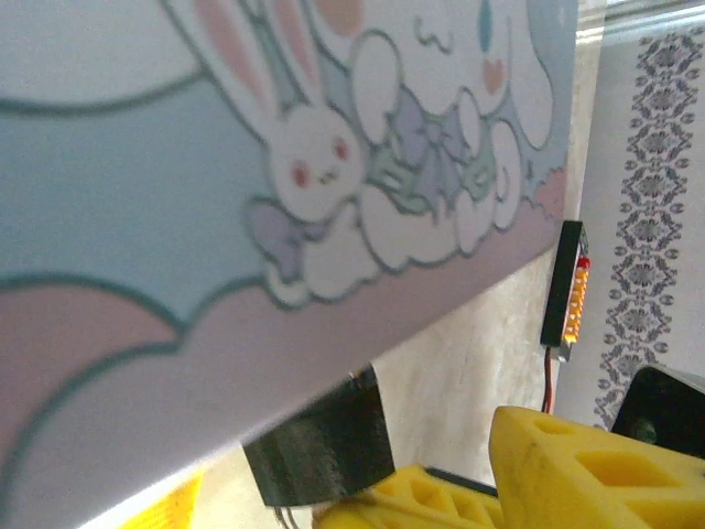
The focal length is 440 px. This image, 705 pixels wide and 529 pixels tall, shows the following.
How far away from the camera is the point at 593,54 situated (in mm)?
532

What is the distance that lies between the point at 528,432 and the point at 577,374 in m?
0.593

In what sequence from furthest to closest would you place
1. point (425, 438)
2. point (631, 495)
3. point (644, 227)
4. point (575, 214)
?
point (644, 227)
point (575, 214)
point (425, 438)
point (631, 495)

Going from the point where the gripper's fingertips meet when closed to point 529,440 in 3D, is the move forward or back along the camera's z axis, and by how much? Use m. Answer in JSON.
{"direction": "back", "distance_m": 0.018}

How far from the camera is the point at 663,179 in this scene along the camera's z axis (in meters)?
0.563

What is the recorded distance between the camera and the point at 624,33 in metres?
0.608

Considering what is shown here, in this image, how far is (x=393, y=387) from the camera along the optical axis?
8.24 inches

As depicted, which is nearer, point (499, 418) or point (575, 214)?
point (499, 418)

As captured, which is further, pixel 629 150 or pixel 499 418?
pixel 629 150

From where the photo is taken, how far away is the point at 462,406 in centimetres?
28.3

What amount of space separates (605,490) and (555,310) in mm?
422

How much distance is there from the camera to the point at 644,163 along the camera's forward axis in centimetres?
57.8

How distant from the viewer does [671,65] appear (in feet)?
1.895

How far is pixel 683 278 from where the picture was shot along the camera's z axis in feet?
1.754

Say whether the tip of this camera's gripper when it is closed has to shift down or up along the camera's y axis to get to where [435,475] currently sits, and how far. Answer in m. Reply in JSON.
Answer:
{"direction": "down", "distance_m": 0.031}

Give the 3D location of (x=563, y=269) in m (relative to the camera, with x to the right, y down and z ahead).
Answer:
(0.229, 0.001, 0.453)

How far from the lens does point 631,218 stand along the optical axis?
57.7cm

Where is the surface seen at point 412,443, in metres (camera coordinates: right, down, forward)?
(0.036, 0.094, 0.231)

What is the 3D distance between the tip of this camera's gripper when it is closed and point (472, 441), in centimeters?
24.6

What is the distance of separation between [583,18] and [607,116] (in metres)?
0.194

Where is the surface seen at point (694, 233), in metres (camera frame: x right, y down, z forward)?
(0.436, -0.044, 0.535)

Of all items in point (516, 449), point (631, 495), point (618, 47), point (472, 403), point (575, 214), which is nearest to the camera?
point (631, 495)

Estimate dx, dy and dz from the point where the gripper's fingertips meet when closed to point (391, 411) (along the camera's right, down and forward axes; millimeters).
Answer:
(22, 35, 116)

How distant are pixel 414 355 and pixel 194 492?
15.1 centimetres

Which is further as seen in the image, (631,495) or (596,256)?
(596,256)

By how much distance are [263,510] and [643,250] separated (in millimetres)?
601

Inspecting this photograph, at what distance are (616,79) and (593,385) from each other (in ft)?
1.415
